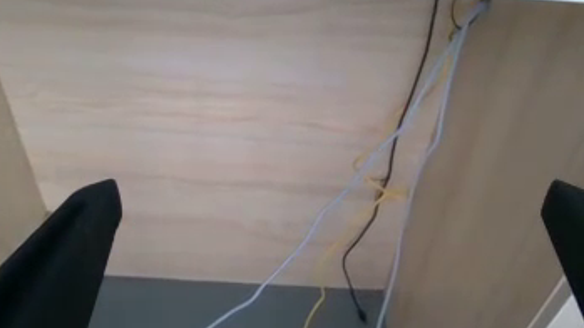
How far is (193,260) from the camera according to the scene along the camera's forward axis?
1.232 meters

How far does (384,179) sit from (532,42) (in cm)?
45.6

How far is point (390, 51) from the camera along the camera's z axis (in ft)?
2.961

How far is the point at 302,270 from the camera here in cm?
124.3

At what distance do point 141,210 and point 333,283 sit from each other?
455mm

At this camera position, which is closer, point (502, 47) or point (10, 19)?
point (502, 47)

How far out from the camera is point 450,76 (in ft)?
2.936

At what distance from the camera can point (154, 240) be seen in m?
1.194

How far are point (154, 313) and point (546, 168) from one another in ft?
2.919

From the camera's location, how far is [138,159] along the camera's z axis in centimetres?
105.6

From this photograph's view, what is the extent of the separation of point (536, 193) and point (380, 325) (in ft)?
2.221

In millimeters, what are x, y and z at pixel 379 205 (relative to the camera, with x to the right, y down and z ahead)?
(172, 85, 1106)

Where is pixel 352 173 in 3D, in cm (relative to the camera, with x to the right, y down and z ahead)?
(11.5, 2.2, 106.3)

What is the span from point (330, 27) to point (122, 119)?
391 mm

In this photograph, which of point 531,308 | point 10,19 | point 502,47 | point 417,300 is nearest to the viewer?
point 531,308

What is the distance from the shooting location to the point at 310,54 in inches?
35.82

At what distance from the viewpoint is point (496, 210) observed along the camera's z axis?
0.701 m

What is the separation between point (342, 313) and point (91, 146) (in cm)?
62.1

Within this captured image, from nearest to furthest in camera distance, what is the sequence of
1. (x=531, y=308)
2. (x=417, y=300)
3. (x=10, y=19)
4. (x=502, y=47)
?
(x=531, y=308) < (x=502, y=47) < (x=10, y=19) < (x=417, y=300)

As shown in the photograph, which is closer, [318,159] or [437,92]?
[437,92]

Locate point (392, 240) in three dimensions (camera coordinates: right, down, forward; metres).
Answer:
(0.211, 0.162, 1.166)

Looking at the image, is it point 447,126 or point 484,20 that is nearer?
point 484,20

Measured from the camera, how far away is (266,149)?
1.032 meters
